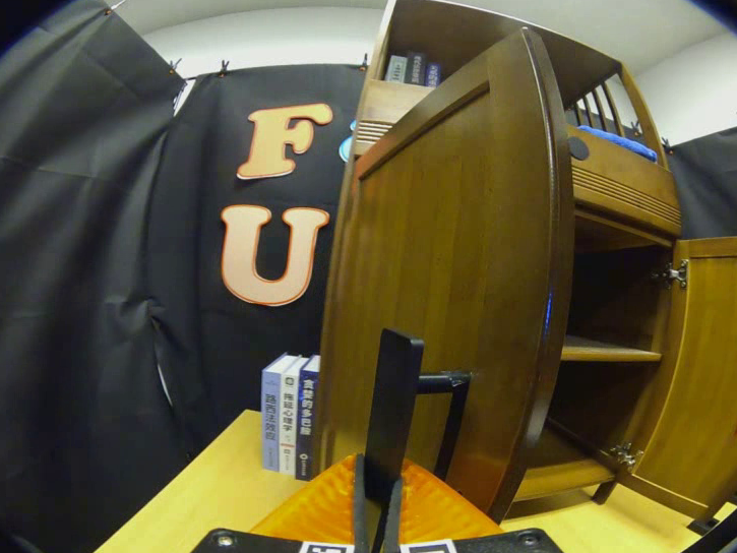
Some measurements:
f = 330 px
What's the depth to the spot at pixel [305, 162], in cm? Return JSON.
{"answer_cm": 87.7}
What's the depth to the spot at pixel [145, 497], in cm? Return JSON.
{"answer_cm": 60.3}
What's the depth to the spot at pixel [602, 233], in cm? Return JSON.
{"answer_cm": 40.8}
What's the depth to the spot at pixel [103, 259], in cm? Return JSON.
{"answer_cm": 66.9}
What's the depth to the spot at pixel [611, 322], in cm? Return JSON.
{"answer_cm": 51.2}
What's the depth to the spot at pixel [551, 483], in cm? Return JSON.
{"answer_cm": 38.3}
